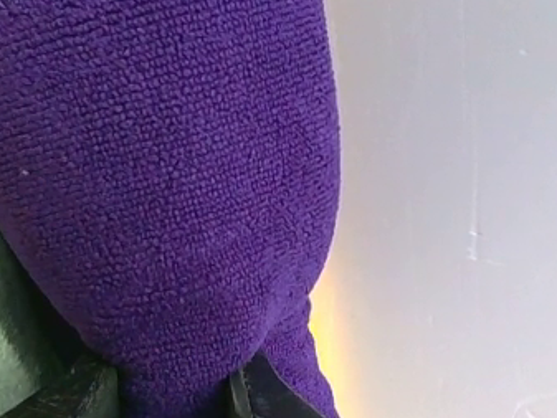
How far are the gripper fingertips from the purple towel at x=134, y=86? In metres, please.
It measures 0.069 m.

